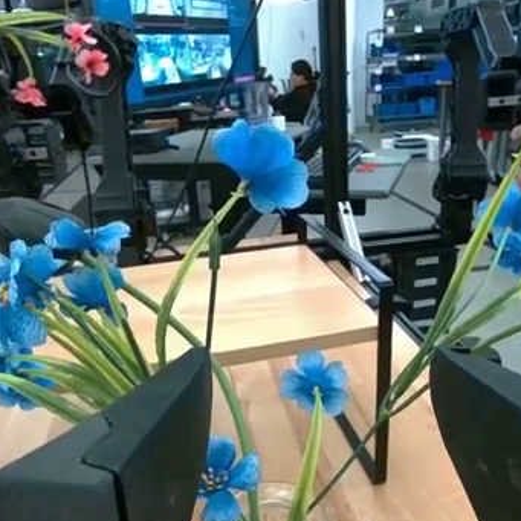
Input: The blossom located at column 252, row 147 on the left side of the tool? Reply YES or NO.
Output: YES
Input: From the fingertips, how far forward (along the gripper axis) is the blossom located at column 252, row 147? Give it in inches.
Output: 3.0
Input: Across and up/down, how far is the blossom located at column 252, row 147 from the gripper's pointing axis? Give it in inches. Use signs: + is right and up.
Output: -0.7, 1.5
